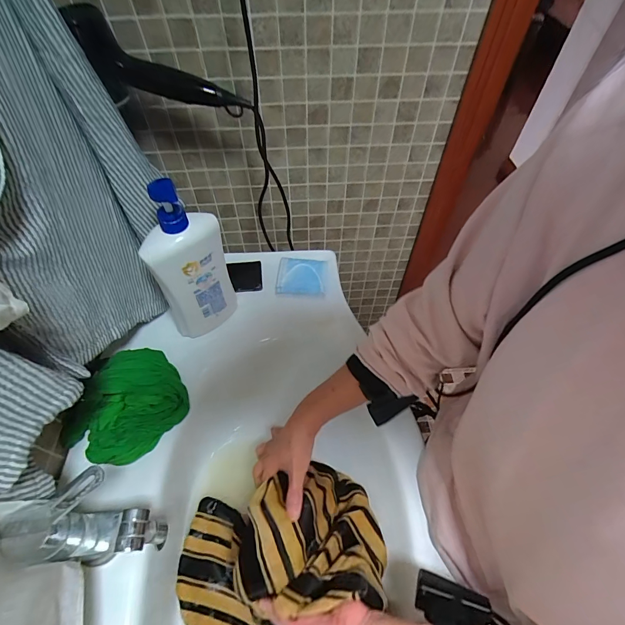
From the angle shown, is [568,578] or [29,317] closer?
[568,578]

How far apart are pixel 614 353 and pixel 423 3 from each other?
59.8 centimetres

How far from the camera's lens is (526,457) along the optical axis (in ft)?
0.920

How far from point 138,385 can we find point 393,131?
639mm

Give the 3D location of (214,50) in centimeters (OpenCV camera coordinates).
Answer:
(-15.4, -41.0, 55.2)

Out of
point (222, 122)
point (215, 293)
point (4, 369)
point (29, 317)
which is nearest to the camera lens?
point (4, 369)

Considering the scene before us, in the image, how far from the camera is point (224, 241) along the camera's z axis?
0.883 metres

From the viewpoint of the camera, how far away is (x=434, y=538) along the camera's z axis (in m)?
0.439

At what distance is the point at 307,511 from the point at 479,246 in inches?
14.60

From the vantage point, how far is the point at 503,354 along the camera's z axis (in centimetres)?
31.3

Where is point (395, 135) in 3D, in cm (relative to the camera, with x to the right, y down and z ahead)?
(16.4, -34.9, 69.7)

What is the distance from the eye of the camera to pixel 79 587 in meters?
0.352

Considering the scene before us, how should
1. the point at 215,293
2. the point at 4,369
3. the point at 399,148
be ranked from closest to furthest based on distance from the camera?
the point at 4,369 → the point at 215,293 → the point at 399,148

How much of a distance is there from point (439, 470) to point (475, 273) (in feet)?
0.877

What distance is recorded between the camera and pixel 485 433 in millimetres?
331

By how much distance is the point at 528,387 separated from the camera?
0.902 ft

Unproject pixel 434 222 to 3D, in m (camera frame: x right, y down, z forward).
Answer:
(0.310, -0.227, 0.895)

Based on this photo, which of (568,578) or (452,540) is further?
(452,540)

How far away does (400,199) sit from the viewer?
0.825 meters

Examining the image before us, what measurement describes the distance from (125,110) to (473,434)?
0.707 m

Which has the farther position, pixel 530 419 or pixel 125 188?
pixel 125 188

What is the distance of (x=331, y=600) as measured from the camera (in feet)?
1.260

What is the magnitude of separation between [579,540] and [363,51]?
2.252ft
